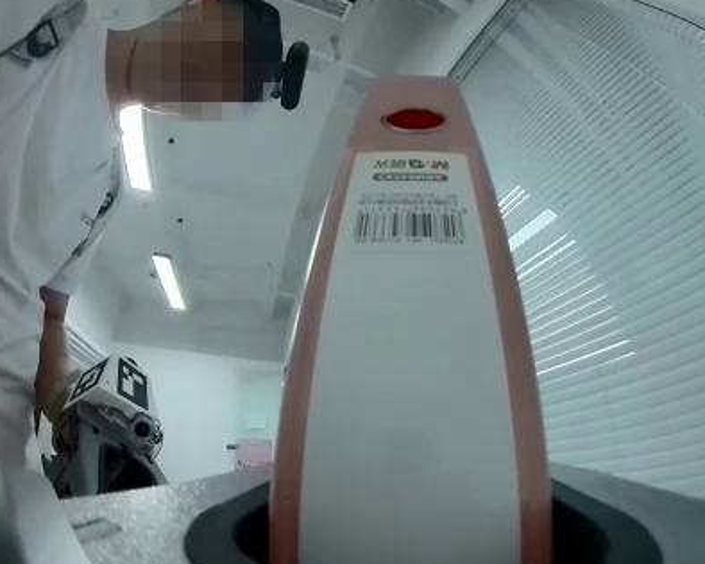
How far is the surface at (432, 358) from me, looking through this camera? 6.6 cm
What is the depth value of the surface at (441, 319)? 7.2 cm
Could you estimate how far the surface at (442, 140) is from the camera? 11.6 cm
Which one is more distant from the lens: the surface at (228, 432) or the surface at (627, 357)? the surface at (228, 432)
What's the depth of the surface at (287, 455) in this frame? 6.1 cm
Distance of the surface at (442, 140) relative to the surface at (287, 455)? 13.5 cm
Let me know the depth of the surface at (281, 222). 257.4 cm
